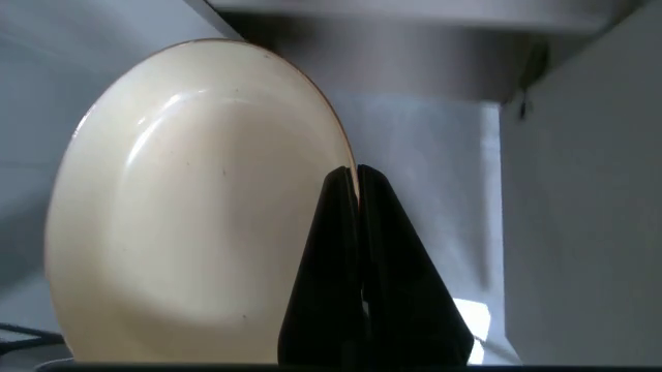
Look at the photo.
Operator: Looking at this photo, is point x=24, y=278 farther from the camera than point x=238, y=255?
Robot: yep
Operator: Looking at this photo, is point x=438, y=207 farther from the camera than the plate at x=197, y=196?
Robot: yep
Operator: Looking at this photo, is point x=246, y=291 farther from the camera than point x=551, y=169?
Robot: nope
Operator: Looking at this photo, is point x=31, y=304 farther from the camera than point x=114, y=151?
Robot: yep
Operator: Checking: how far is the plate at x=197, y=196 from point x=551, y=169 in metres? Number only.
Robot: 0.381
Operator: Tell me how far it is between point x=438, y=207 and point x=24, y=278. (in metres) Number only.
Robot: 0.857
